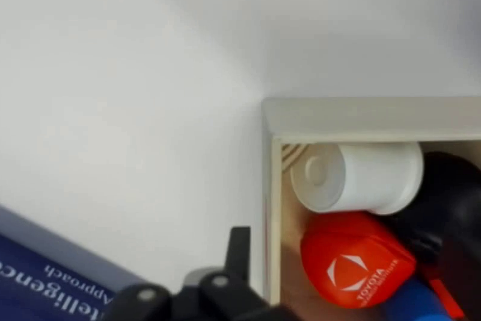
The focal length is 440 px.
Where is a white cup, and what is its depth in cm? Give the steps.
Location: (347, 176)
Edge pixels: (292, 180), (421, 177)
Apparent size = √((421 - 292)² + (180 - 177)²) = 129 px
Real size ≈ 6.3 cm
Distance from the camera = focal length × real size / apparent size = 440 × 6.3 / 129 = 21.5 cm
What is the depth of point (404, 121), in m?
0.195
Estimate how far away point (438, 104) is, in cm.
22.1
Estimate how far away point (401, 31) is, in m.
0.217
